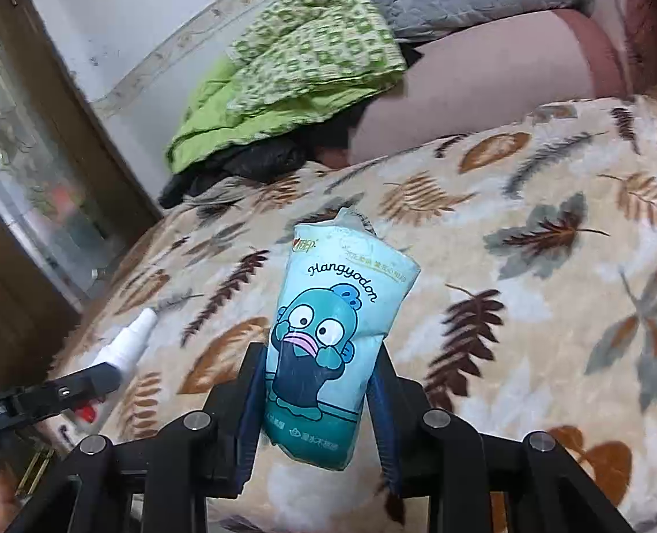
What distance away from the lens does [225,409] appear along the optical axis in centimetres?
8.5

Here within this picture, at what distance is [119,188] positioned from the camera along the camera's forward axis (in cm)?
126.3

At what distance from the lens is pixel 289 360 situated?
0.101 m

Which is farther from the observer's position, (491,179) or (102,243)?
(102,243)

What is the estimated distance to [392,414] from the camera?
85 mm

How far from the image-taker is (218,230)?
78.7 cm

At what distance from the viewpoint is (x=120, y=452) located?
0.068 m

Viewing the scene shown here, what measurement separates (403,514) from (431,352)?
5.88 inches

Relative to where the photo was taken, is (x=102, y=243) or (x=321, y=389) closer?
(x=321, y=389)

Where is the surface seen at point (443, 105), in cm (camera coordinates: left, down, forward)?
(-25.2, -34.9, 68.5)

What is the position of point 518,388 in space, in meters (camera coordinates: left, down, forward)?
(-0.154, 0.099, 0.246)

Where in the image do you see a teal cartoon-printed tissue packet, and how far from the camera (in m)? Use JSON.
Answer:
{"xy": [336, 338], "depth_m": 0.102}

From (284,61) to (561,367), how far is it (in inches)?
32.52

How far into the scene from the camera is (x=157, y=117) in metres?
1.216

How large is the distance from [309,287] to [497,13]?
0.897 metres

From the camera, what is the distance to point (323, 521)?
0.247 m

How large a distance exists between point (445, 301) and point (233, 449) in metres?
0.320

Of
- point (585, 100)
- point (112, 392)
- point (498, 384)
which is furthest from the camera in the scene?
point (585, 100)
